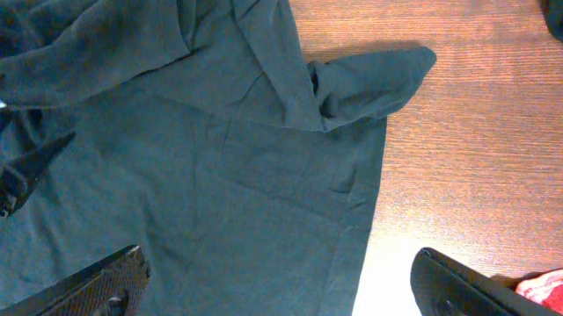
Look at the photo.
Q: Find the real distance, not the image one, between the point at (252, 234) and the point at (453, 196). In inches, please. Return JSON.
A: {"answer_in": 8.4}
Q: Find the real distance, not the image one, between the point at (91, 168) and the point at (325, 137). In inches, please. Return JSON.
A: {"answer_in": 10.2}
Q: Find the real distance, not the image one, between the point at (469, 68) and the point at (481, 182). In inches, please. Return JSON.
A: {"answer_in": 4.7}
